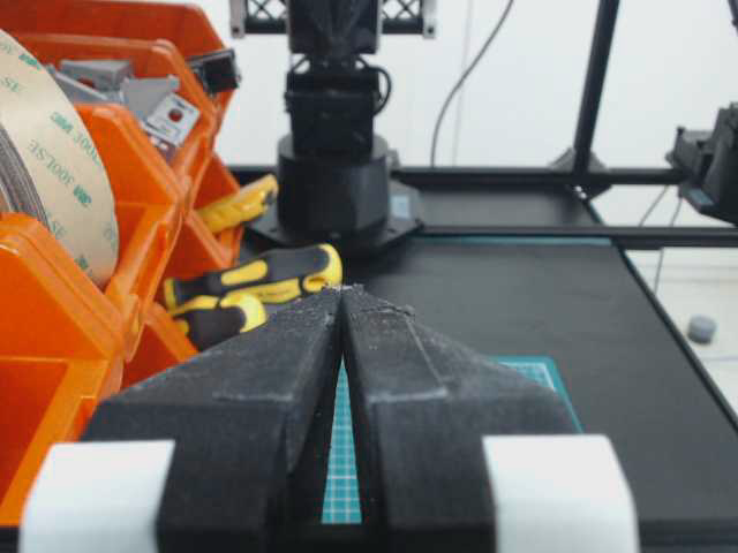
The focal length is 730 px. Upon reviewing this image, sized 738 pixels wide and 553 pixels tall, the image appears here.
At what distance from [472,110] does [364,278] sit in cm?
138.8

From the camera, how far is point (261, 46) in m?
1.822

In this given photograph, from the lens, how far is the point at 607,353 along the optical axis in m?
0.616

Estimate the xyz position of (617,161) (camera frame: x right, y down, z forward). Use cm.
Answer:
(72.1, -30.4, 201.3)

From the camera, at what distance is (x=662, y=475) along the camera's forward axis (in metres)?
0.500

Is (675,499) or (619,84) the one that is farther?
(619,84)

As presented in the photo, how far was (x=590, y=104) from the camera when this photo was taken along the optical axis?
868mm

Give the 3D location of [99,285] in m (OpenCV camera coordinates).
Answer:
(-0.084, 0.004, 0.241)

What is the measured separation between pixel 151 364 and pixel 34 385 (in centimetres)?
12.7

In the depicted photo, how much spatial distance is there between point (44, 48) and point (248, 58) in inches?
60.38

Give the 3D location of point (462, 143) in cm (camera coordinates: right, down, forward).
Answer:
(29.9, -35.8, 203.4)

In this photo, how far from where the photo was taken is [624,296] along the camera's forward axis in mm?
694

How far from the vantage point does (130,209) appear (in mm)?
295

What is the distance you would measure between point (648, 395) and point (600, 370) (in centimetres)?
4.2

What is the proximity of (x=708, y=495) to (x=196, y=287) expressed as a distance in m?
0.362

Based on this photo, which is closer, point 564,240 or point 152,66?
point 152,66

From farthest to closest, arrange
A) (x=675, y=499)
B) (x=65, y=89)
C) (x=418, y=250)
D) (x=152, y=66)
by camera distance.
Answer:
1. (x=418, y=250)
2. (x=675, y=499)
3. (x=152, y=66)
4. (x=65, y=89)

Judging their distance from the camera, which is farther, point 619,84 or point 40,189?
point 619,84

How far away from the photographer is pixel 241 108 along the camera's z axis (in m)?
1.899

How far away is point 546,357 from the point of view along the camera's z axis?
609 mm

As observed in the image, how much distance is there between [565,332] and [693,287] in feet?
5.093

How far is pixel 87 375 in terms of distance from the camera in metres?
0.204

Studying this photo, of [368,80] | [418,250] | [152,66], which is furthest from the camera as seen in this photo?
[418,250]
